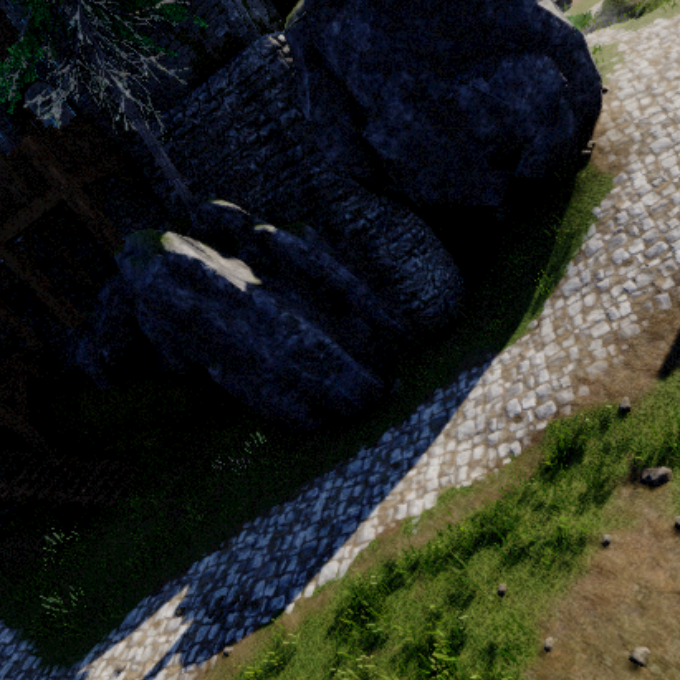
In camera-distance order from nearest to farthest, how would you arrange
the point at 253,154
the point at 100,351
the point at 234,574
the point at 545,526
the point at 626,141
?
the point at 545,526, the point at 234,574, the point at 626,141, the point at 253,154, the point at 100,351

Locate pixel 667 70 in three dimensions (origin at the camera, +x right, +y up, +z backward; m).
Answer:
(8.58, 6.93, -14.12)

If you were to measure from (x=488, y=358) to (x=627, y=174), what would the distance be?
5304 mm

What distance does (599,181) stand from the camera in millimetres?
12714

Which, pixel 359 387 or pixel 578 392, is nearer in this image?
pixel 578 392

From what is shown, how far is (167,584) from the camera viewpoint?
1209 cm

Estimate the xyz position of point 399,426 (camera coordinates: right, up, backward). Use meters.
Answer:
(1.43, -2.06, -12.18)

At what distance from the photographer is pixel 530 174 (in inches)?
525

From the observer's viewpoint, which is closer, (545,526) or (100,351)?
(545,526)

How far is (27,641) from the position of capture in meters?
13.0

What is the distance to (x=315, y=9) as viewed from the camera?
11295mm

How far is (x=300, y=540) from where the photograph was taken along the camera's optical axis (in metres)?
10.7

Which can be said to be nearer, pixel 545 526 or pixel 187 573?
pixel 545 526

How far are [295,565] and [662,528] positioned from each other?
21.8ft

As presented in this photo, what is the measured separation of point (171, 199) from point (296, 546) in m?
10.8

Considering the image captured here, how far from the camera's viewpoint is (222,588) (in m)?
10.9

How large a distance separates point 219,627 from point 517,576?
6013mm

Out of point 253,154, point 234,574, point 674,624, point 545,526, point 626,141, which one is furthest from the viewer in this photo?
point 253,154

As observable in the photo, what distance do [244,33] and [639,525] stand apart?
1411 cm

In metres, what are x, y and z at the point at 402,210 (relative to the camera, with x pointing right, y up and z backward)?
(1.75, 3.35, -14.56)

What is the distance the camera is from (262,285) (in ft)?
42.3

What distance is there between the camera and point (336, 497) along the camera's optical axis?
11271 mm

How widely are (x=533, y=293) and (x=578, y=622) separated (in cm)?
792
